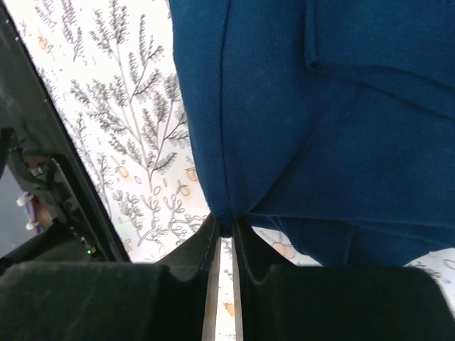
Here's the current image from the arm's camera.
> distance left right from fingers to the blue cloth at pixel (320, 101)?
right by 0.035 m
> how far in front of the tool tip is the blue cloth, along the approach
0.005 m
